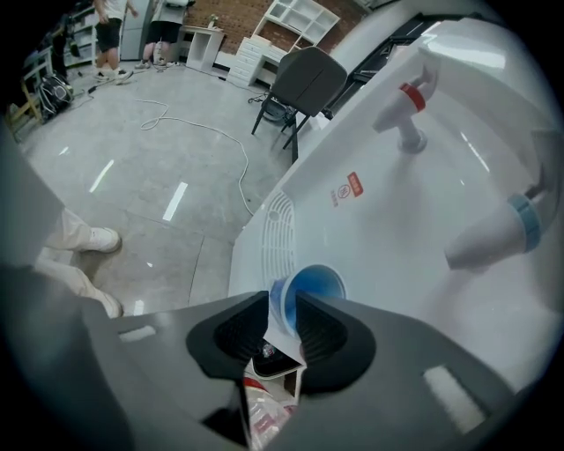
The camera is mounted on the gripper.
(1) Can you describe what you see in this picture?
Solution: A gripper is at a cup beside a white water dispenser with two taps, in a room with a shiny grey floor, a dark chair, white furniture and people standing around.
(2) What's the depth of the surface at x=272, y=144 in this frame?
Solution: Approx. 1111 mm
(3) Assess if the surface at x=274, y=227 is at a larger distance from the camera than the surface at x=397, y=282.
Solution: Yep
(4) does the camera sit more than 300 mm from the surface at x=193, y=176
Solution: Yep
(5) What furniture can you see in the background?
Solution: A dark chair, white drawers, shelves and a table
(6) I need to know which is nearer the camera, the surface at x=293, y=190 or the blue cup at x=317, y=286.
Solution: The blue cup at x=317, y=286
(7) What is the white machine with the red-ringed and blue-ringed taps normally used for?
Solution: Dispensing hot and cold water
